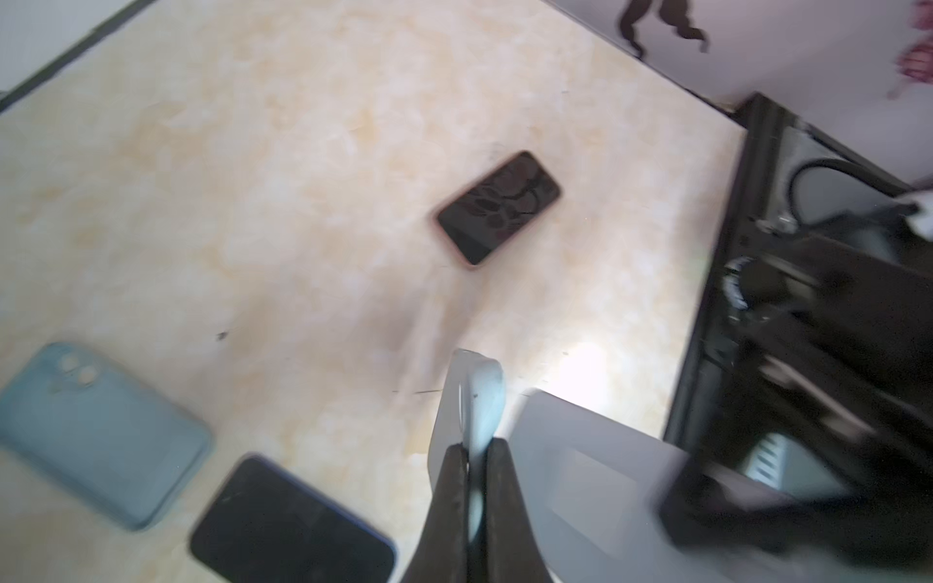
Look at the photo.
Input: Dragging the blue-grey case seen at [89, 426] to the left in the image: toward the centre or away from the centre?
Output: away from the centre
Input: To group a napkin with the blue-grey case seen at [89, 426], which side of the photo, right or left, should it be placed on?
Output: left
